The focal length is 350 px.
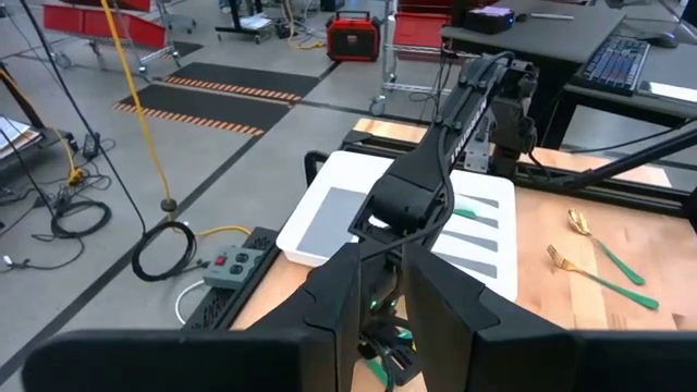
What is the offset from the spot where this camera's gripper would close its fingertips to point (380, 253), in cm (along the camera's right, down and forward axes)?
(1.8, 3.2, 22.8)

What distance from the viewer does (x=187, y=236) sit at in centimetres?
161.4

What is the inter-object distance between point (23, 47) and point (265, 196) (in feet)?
12.157

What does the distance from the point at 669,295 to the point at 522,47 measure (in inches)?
31.22

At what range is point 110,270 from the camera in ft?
5.478

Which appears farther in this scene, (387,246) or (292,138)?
(292,138)

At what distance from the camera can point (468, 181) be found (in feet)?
2.404

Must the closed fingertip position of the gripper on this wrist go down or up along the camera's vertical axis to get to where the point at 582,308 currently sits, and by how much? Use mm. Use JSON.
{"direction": "down", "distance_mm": 152}

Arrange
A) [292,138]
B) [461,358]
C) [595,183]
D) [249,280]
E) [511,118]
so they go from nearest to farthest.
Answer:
[461,358]
[249,280]
[511,118]
[595,183]
[292,138]

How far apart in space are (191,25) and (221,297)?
452.2 cm

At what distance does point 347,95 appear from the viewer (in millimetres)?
3020

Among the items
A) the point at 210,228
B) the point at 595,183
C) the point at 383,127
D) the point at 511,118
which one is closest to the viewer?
the point at 511,118

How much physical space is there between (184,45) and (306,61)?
1527 millimetres

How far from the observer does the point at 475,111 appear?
0.395 m

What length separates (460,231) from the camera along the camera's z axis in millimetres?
659

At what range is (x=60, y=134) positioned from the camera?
7.732 feet

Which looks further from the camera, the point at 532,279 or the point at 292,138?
the point at 292,138

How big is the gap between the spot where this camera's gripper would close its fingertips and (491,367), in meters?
0.057

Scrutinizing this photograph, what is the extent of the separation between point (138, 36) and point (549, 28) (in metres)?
3.360

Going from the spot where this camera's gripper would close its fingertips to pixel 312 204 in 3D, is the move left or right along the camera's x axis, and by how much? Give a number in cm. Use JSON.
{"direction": "left", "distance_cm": 8.8}

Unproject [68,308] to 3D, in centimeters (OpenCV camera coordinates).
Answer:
(-123.2, 47.6, 152.0)

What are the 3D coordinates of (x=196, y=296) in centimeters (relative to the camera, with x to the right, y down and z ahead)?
(-68.2, 43.0, 155.1)

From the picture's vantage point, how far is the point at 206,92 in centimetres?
309.1

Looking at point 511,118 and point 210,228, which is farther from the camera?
point 210,228

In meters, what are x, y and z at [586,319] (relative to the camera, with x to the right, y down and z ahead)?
(0.359, 0.183, 0.533)

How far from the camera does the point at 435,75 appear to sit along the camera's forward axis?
9.580 feet

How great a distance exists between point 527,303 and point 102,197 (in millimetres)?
2317
